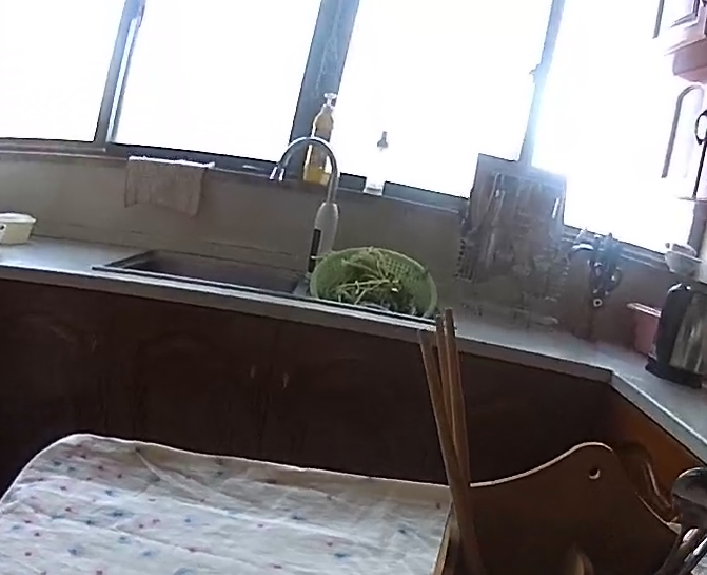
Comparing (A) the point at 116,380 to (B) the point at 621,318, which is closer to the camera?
(A) the point at 116,380

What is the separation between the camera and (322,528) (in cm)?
54.1

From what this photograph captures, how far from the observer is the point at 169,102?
2007mm

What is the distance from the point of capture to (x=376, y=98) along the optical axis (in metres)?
1.993

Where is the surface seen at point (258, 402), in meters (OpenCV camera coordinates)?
(-0.200, 0.236, 1.342)

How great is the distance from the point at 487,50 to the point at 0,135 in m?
1.605

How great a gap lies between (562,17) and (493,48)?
0.261 metres

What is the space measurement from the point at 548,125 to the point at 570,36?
0.330m

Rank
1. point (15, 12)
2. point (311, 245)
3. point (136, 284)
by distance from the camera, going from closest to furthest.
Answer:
point (136, 284) < point (311, 245) < point (15, 12)

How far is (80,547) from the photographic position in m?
0.444

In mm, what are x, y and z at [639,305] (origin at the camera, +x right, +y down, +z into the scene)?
(813, 23, 1751)

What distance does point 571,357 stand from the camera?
4.445 ft

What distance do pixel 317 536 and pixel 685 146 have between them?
1.684m

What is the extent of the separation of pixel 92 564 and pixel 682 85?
6.547 feet

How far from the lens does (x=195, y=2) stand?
1.967 metres

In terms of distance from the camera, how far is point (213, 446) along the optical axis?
1.356 m

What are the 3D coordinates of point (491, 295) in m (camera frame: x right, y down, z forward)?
(0.365, 0.017, 1.716)

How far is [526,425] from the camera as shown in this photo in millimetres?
1345

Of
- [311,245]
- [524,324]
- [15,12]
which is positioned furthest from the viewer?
[15,12]

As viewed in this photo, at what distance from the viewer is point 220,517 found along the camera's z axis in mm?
528

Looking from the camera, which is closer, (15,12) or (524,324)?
(524,324)

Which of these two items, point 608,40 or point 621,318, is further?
point 608,40

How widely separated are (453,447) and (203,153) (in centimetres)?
182.0
